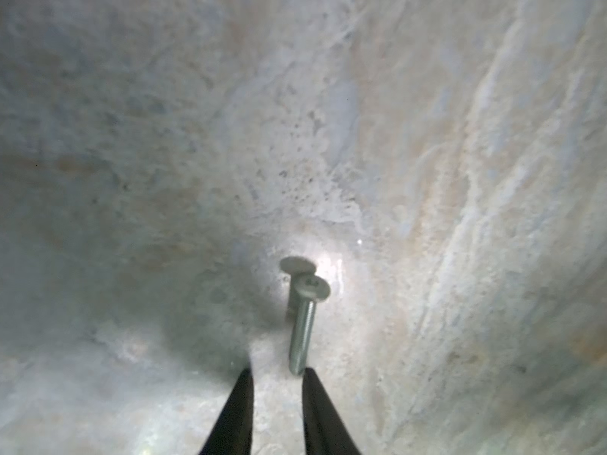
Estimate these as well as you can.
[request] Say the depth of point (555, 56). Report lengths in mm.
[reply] Approximately 82 millimetres.
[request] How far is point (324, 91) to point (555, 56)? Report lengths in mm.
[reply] Approximately 71 millimetres.
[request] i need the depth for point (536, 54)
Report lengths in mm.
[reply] Approximately 81 millimetres.
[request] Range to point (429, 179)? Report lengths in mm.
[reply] Approximately 85 millimetres.
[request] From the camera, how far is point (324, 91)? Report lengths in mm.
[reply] Approximately 67 millimetres.
